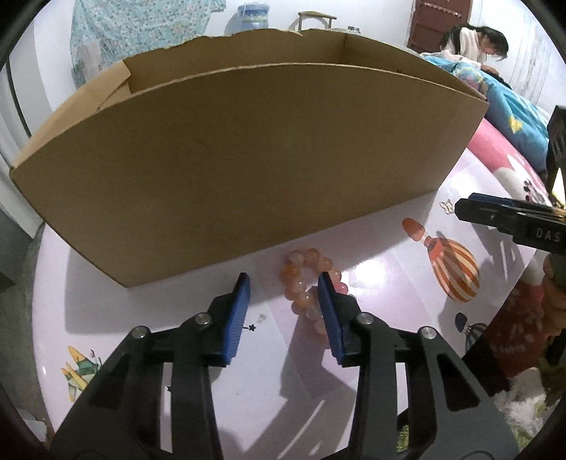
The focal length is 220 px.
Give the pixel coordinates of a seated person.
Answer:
(474, 38)

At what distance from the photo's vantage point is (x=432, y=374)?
0.04 meters

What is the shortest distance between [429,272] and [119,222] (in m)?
0.19

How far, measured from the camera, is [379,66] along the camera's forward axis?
0.19 m

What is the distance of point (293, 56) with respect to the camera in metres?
0.22

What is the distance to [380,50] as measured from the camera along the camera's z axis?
6.78 inches

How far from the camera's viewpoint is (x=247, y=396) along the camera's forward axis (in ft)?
0.29

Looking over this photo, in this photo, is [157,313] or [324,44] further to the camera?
[324,44]

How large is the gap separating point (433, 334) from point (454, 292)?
9.7 cm

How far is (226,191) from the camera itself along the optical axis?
0.280 feet

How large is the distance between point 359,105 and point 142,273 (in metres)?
0.14

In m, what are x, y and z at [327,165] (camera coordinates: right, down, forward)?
(0.019, -0.027, 0.094)

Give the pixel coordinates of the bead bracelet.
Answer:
(306, 283)

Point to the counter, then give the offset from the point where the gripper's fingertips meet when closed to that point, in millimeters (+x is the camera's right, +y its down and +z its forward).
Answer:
[141,311], offset (-91, 20, -21)

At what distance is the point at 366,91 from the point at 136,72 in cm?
24.8

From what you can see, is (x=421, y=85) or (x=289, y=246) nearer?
(x=421, y=85)

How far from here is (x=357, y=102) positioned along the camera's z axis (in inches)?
2.69

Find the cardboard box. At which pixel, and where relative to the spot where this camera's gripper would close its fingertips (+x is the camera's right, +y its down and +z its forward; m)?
(247, 149), offset (-0.013, -0.061, -0.059)

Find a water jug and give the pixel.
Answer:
(253,15)

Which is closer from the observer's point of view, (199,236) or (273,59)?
(199,236)

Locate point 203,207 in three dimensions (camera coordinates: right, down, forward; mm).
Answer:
(-34, -8, 87)

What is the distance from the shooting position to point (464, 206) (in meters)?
0.13
